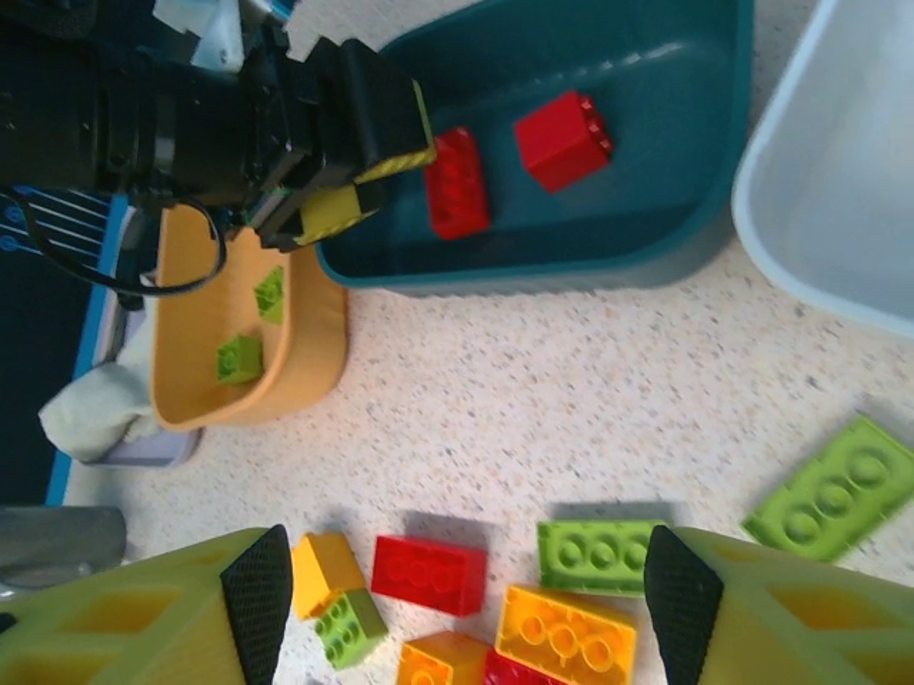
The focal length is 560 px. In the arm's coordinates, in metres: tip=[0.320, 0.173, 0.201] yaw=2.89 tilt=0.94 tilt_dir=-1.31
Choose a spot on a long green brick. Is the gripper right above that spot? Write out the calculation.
Long green brick: pixel (854, 484)
Spot straight below the gripper: (715, 540)
Error right in the image ~ 0.055 m
Error up in the image ~ 0.020 m
Image right, in the arm's axes = (cos(yaw), sin(yaw)) = (cos(2.89), sin(2.89)) = (-0.969, 0.249)
Image up, in the arm's axes = (-sin(yaw), cos(yaw)) = (-0.249, -0.969)
Move = error right * image right + error up * image up = 0.055 * (-0.969, 0.249) + 0.020 * (-0.249, -0.969) = (-0.058, -0.006) m
Goal = tip + move = (0.320, 0.173) + (-0.058, -0.006) = (0.262, 0.167) m
Distance to move = sqrt((-0.058)**2 + (-0.006)**2) = 0.058 m
Lined up (within 0.02 m)? 0.058 >= 0.02, so no
